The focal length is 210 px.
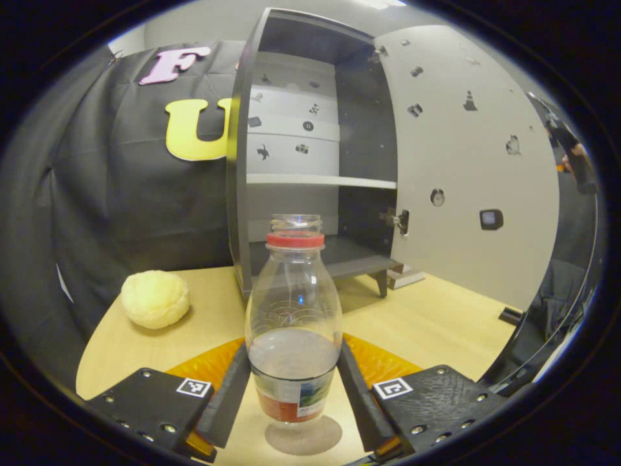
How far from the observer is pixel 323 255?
480mm

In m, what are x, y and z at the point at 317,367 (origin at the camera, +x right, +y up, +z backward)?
(0.006, -0.088, -0.096)

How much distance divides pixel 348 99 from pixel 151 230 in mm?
860

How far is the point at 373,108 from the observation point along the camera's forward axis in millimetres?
482

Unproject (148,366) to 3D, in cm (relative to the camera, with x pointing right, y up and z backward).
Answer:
(-28.3, -27.3, -20.3)

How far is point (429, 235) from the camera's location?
1.198 ft

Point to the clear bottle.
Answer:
[294, 324]

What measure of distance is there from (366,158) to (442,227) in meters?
0.32

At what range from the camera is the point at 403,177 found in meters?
0.42

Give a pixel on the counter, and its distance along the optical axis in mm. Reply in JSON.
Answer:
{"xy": [438, 317], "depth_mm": 400}

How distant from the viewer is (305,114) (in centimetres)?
59.9

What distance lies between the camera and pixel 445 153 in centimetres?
30.8

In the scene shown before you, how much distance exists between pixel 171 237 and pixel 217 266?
20.9 centimetres

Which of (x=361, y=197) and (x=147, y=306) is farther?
(x=361, y=197)

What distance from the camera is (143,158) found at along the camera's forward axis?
497 mm

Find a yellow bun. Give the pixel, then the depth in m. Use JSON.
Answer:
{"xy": [156, 299], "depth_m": 0.293}

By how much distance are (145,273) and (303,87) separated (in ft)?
2.68

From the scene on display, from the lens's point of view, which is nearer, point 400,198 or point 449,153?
point 449,153

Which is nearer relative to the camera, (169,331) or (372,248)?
(169,331)

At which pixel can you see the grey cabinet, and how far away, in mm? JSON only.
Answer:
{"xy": [295, 155], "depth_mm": 607}

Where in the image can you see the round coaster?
[303,434]

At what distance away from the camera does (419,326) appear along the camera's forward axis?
1.237ft
